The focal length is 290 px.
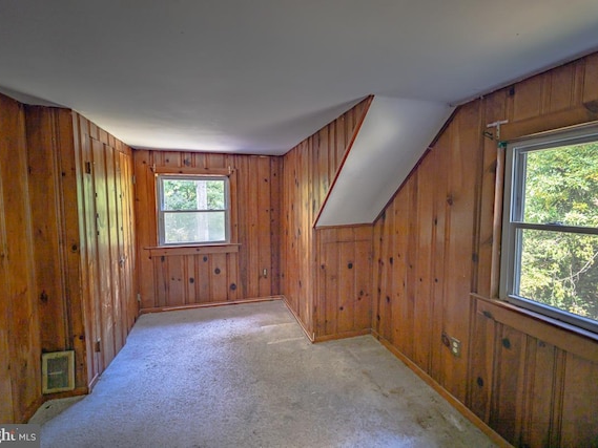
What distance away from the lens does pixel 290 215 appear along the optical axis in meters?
3.88

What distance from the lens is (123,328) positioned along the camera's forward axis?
307 centimetres

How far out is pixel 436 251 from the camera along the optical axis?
2210 millimetres

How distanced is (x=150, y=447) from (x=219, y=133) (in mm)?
2519

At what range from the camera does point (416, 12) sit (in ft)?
3.26

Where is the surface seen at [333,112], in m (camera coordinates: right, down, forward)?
(0.27, -0.86, 2.20)

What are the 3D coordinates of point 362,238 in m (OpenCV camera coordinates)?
(0.69, 0.16, 3.09)

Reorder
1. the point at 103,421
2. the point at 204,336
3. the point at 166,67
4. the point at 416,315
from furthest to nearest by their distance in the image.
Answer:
the point at 204,336, the point at 416,315, the point at 103,421, the point at 166,67

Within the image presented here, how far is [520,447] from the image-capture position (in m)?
1.59

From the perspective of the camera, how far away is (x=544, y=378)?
1486mm

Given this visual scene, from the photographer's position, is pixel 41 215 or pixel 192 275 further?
pixel 192 275

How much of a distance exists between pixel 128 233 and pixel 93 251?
1.05 meters

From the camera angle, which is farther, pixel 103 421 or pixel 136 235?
pixel 136 235

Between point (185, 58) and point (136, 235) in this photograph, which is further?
point (136, 235)

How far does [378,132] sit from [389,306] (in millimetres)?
1726

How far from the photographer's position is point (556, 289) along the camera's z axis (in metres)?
1.49

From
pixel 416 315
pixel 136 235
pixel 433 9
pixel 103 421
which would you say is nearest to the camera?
pixel 433 9

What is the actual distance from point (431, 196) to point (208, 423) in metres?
2.29

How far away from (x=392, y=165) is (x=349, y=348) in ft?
6.04

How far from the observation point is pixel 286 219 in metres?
4.11

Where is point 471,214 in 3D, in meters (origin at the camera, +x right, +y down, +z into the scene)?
(1.15, -0.06, 1.88)

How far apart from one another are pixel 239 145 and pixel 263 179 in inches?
33.3

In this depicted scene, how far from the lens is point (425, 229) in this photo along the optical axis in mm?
2324
